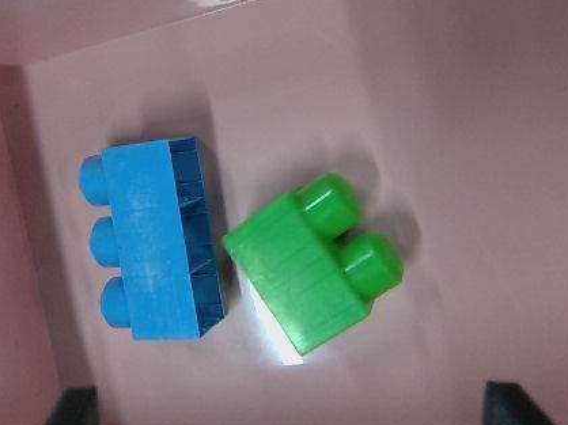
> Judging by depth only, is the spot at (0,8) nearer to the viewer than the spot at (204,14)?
Yes.
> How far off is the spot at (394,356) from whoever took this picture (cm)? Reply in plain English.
The depth is 31.2 centimetres.
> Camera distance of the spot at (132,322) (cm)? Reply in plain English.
30.9 centimetres, roughly.
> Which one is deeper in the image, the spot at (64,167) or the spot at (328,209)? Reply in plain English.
The spot at (64,167), by depth.
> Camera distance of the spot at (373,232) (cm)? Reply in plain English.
About 30.4 centimetres.
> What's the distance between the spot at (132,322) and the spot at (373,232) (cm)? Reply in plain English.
About 12.4 centimetres apart.
